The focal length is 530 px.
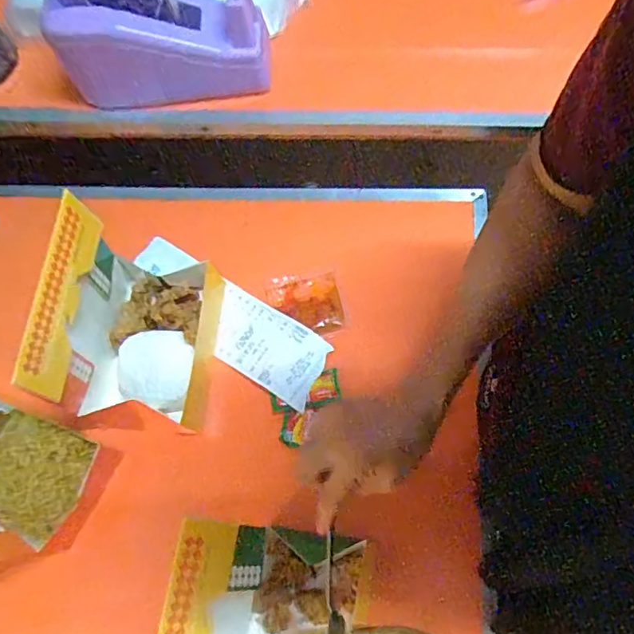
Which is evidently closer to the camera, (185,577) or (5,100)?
(185,577)

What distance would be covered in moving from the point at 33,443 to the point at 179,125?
355mm

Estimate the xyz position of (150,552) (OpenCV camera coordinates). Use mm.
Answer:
(-176, 255, 547)

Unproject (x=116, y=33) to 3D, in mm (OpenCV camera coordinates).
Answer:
(-177, -248, 544)

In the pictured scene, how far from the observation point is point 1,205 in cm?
68.1

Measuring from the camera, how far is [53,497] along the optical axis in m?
0.523

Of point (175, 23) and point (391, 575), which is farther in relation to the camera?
point (175, 23)

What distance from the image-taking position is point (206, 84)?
1.948ft

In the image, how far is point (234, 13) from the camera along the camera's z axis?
54.9 centimetres

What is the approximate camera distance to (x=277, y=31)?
655 mm

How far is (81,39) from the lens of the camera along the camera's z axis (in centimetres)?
55.2

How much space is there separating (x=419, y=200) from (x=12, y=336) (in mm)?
520

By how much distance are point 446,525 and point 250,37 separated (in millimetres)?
498

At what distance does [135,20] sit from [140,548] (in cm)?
50.8

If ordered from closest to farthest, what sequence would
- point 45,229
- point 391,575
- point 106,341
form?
point 391,575 → point 106,341 → point 45,229

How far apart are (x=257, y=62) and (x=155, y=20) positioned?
0.317 feet

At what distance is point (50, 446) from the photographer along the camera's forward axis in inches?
20.86

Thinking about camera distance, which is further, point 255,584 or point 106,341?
point 106,341

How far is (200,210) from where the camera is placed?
2.206 ft

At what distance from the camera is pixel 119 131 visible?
613 mm

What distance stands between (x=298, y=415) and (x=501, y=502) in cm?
22.2

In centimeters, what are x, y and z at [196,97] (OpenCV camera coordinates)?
(-11.9, -21.6, 59.7)

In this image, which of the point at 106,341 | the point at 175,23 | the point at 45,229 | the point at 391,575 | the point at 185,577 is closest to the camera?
the point at 185,577
